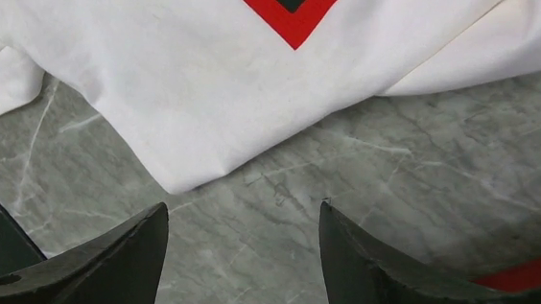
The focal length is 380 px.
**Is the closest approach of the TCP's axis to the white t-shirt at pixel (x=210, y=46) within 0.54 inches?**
No.

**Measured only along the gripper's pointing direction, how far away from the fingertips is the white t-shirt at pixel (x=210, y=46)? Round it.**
3 inches.

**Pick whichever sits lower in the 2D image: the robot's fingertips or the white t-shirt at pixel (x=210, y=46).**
The robot's fingertips.

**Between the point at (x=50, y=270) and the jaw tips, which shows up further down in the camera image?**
The point at (x=50, y=270).

